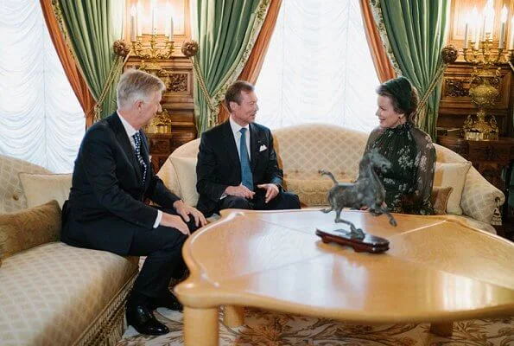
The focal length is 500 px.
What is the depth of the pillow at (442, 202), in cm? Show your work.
Endpoints: (441, 187), (441, 214)
Physical span ≈ 19.2 cm
Span in pixels = 214 − 187 = 27 px
Depth = focal length × physical span / span in pixels = 500 × 19.2 / 27 = 355.6 cm
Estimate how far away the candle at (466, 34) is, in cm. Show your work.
Endpoints: (467, 22), (465, 48)
Physical span ≈ 23.4 cm
Span in pixels = √((467 − 465)² + (48 − 22)²) = 26 px
Depth = focal length × physical span / span in pixels = 500 × 23.4 / 26 = 450.0 cm
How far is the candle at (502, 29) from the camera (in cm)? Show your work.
Endpoints: (504, 5), (501, 49)
Physical span ≈ 38.7 cm
Span in pixels = √((504 − 501)² + (49 − 5)²) = 44 px
Depth = focal length × physical span / span in pixels = 500 × 38.7 / 44 = 439.8 cm
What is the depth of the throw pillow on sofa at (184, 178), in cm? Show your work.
Endpoints: (187, 157), (189, 205)
Physical span ≈ 35.7 cm
Span in pixels = √((189 − 187)² + (205 − 157)²) = 48 px
Depth = focal length × physical span / span in pixels = 500 × 35.7 / 48 = 371.9 cm
